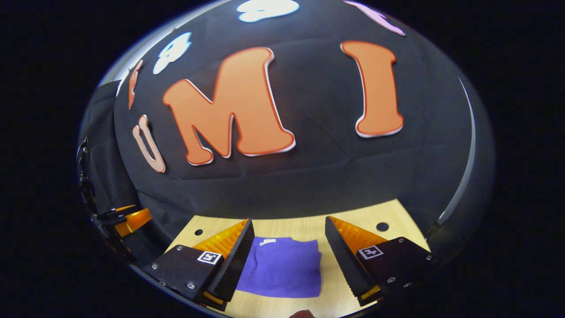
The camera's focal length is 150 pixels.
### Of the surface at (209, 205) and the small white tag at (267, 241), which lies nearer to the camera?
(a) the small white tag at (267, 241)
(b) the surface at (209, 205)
(a) the small white tag at (267, 241)

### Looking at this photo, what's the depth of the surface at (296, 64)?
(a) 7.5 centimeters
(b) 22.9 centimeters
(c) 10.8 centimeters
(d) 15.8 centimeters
(b) 22.9 centimeters

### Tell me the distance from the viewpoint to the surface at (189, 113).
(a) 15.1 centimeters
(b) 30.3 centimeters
(b) 30.3 centimeters

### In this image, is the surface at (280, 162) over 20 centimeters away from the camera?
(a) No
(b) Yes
(b) Yes

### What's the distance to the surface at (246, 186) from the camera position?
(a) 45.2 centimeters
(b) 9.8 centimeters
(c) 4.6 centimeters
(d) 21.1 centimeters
(a) 45.2 centimeters

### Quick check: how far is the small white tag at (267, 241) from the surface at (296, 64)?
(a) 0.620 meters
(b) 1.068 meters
(a) 0.620 meters

